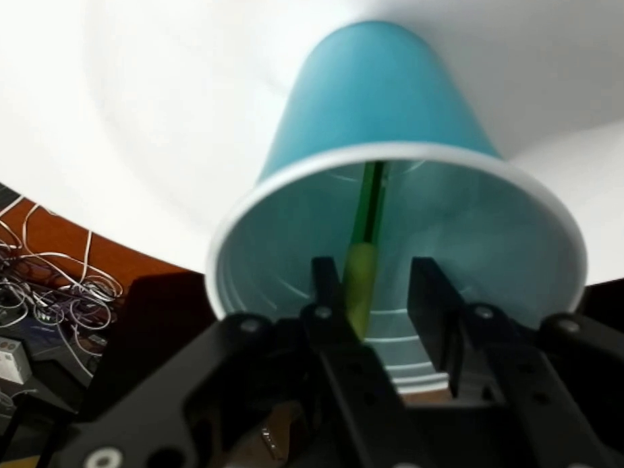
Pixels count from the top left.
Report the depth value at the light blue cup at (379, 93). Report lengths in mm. 128 millimetres
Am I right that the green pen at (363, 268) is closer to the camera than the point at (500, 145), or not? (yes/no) yes
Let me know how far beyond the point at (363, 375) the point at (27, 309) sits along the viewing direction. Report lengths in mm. 1435 millimetres
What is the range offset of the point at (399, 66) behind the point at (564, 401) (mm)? 60 millimetres
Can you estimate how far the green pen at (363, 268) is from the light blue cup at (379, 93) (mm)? 58 millimetres
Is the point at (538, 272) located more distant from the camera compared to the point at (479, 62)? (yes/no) no
